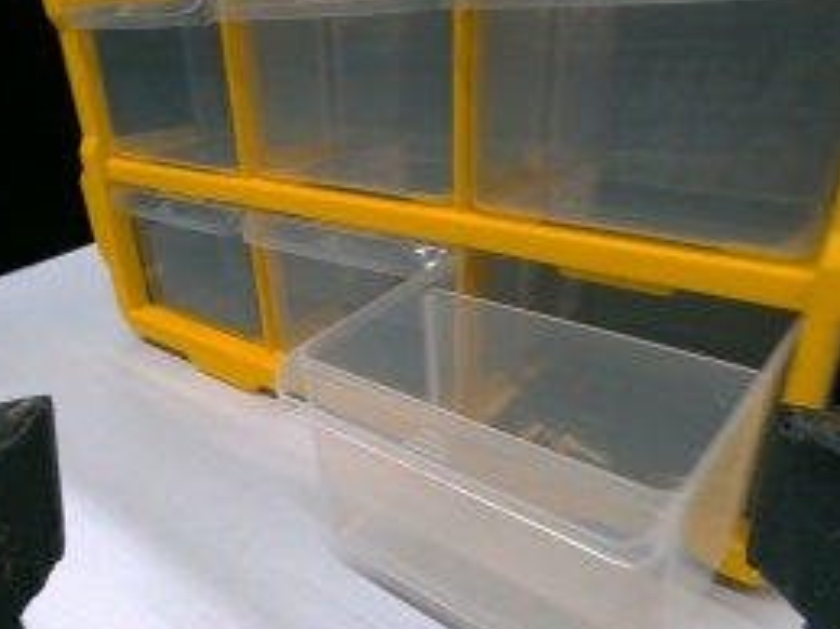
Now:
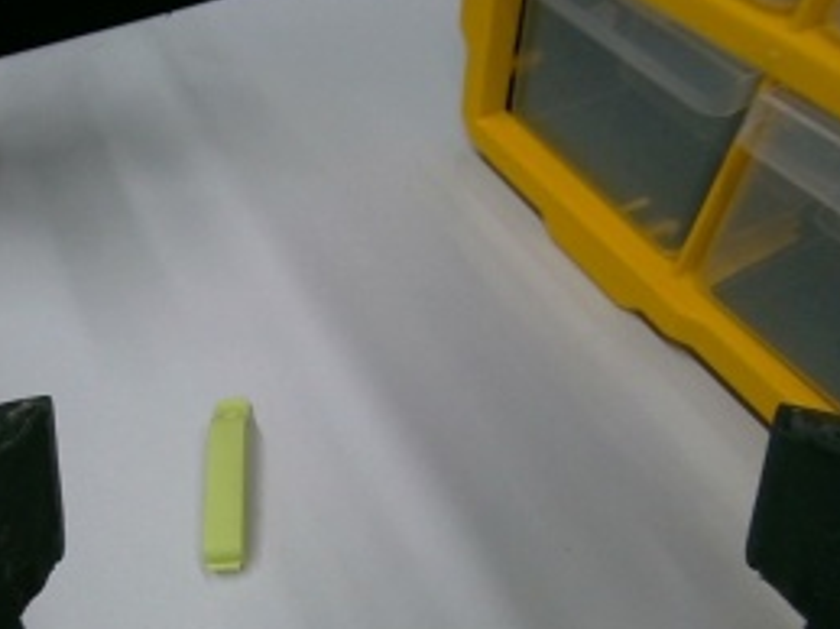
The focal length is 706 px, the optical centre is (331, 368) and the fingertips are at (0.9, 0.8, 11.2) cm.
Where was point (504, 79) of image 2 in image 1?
[141, 285]
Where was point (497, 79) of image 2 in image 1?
[137, 285]
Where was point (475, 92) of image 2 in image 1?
[123, 296]
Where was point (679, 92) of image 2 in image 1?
[211, 230]
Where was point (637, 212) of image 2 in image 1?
[239, 326]
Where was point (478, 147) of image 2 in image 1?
[140, 333]
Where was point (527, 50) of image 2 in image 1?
[151, 263]
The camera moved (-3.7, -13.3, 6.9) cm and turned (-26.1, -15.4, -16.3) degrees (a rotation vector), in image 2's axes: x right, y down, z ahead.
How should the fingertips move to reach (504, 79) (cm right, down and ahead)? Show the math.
Same point in image 1: (141, 285)
Lens distortion: small
Without the rotation = (141, 285) rotated by (26.1, 15.4, 16.3) degrees = (406, -108)
Parallax in y = -108 - 79 = -187 px
Pixels from centre = -108 - 368 = -476 px
Depth = (focal length * move down - pixels from centre * move ahead) / parallax = (706 * (-13.3) - (-476) * 6.9) / (-187) = (-9389.8 - (-3284.4)) / (-187) = -6105.4 / (-187) = 32.6 cm
Right of the camera = (x - centre x) * depth / focal length = (504 - 331) * 32.6 / 706 = 8.0 cm
Down from the camera = (y - centre y) * depth / focal length = (79 - 368) * 32.6 / 706 = -13.3 cm
Offset = (right, down, depth) - fingertips = (8.0, -13.3, 32.6) - (0.9, 0.8, 11.2) = (7.1, -14.1, 21.4) cm
Is that point where the fingertips would close? no
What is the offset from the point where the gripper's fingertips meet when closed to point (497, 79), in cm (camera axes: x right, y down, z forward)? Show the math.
Same point in image 1: (137, 285)
Lens distortion: small
Without the rotation = (137, 285) rotated by (26.1, 15.4, 16.3) degrees = (401, -109)
Parallax in y = -109 - 79 = -188 px
Pixels from centre = -109 - 368 = -477 px
Depth = (focal length * move down - pixels from centre * move ahead) / parallax = (706 * (-13.3) - (-477) * 6.9) / (-188) = (-9389.8 - (-3291.3)) / (-188) = -6098.5 / (-188) = 32.4 cm
Right of the camera ≈ 7.7 cm
Down from the camera ≈ -13.4 cm
Offset = (right, down, depth) - fingertips = (7.7, -13.4, 32.4) - (0.9, 0.8, 11.2) = (6.8, -14.2, 21.2) cm
Is that point where the fingertips would close? no
